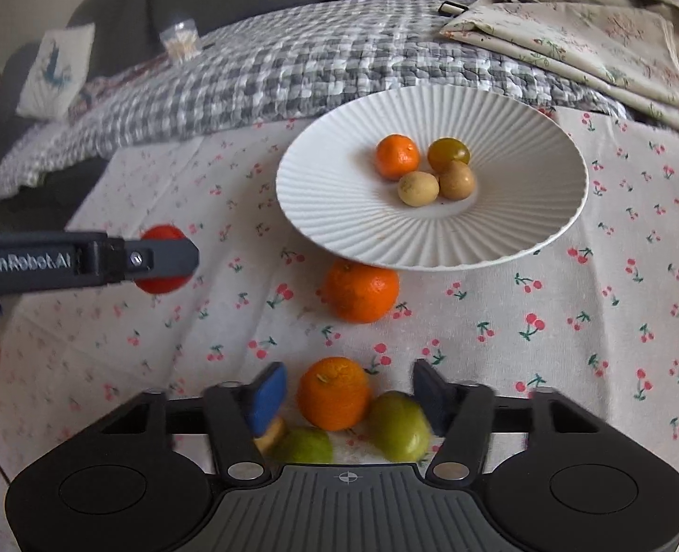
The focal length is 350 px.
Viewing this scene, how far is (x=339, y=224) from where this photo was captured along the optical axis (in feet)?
0.700

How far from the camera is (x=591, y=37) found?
11.36 inches

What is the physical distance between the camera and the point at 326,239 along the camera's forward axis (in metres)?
0.193

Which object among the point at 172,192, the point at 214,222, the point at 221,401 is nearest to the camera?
the point at 221,401

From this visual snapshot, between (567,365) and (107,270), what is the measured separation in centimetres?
20.8

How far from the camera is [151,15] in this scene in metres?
0.763

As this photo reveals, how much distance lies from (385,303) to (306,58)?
323mm

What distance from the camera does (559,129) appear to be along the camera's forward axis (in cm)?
20.8

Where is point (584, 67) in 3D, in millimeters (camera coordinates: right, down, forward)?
(253, -221, 250)

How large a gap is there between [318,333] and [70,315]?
10.39 inches

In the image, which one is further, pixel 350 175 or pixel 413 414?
pixel 350 175

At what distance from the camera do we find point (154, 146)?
0.431 metres

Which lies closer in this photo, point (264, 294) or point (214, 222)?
point (264, 294)

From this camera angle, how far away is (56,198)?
63.4 cm

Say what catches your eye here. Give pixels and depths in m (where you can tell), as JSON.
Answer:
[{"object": "plate", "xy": [348, 222], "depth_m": 0.217}, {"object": "tomato", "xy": [159, 283]}, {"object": "big orange", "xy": [362, 292], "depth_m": 0.183}, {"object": "mandarin", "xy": [333, 393], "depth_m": 0.152}]

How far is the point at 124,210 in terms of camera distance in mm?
357

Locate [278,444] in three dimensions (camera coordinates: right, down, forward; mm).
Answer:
(-29, 78, 148)

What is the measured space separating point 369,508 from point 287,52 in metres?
0.454
